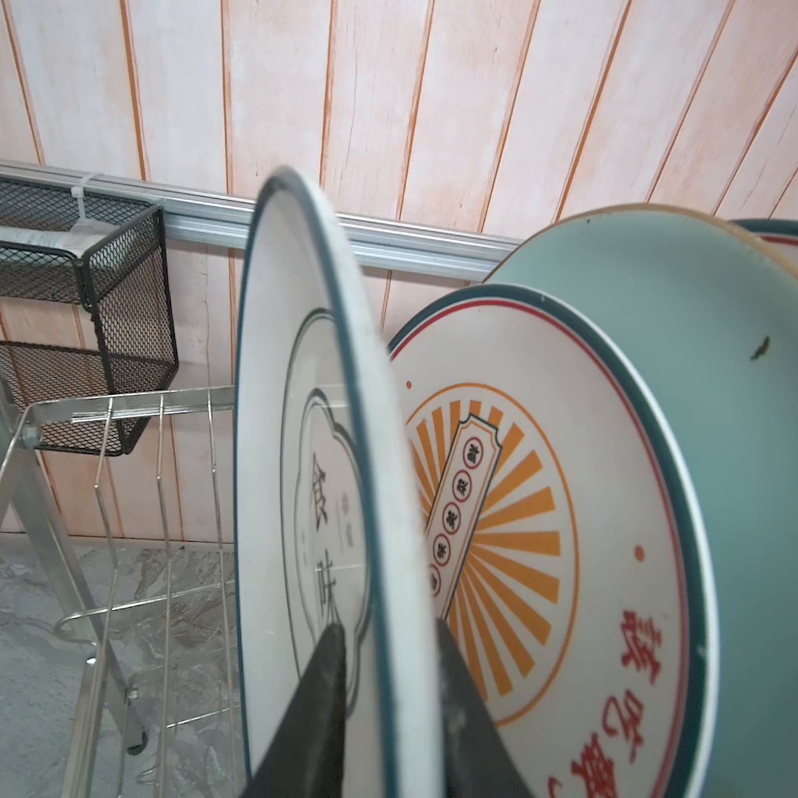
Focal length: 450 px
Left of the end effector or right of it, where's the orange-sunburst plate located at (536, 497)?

It's right for the orange-sunburst plate located at (536, 497).

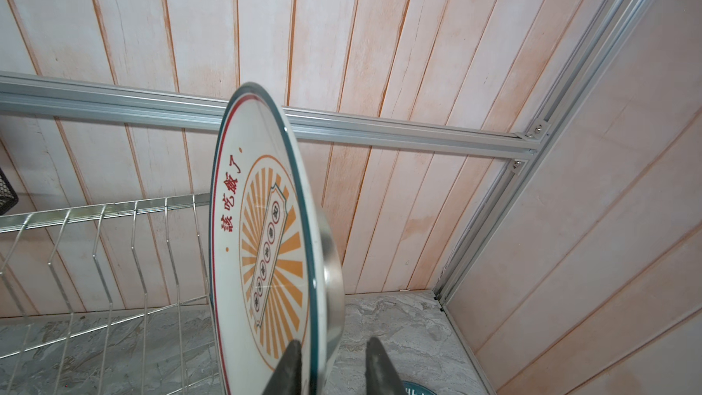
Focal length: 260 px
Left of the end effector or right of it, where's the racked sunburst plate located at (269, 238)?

It's left for the racked sunburst plate located at (269, 238).

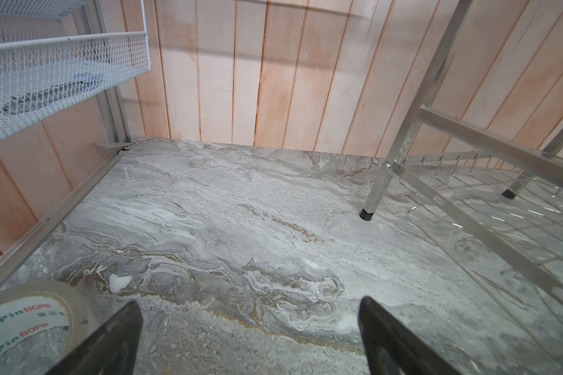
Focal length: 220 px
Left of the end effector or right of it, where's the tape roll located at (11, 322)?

It's left for the tape roll located at (11, 322).

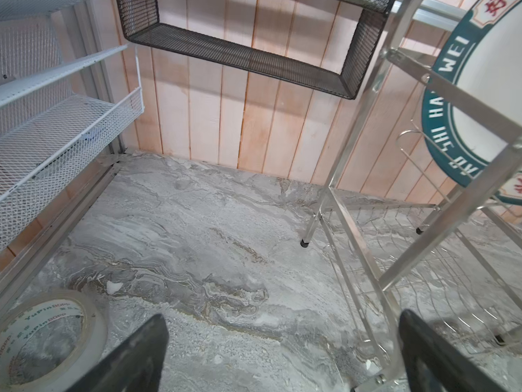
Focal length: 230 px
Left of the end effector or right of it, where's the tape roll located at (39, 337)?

It's left for the tape roll located at (39, 337).

